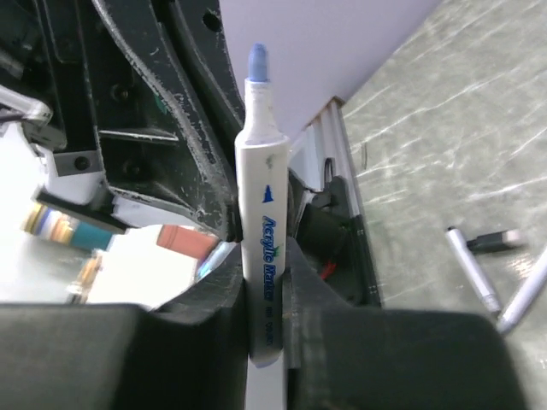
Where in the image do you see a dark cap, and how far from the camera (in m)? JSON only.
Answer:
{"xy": [491, 241], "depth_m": 0.263}

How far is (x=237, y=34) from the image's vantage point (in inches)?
20.86

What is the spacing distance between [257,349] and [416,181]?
313 millimetres

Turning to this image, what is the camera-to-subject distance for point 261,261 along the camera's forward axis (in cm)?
9.7

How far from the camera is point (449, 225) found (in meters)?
0.314

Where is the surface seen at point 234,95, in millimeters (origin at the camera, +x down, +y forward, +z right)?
(-34, 107, -14)

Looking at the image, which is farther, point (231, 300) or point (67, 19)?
point (67, 19)

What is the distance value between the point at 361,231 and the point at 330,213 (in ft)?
0.142

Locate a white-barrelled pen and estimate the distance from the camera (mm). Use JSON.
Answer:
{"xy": [264, 200], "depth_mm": 87}

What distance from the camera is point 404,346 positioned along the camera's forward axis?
3.1 centimetres

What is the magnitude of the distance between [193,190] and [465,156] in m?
0.310

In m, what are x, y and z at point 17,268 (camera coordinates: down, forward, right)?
(0.425, 2.153, -1.701)

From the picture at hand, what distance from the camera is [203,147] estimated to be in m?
0.095

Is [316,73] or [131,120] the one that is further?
[316,73]

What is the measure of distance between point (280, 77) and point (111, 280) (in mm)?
2112

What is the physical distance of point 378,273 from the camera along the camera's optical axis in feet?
1.196

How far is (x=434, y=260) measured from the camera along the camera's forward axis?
0.313 meters

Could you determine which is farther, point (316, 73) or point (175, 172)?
point (316, 73)

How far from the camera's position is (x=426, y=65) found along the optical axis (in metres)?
0.437
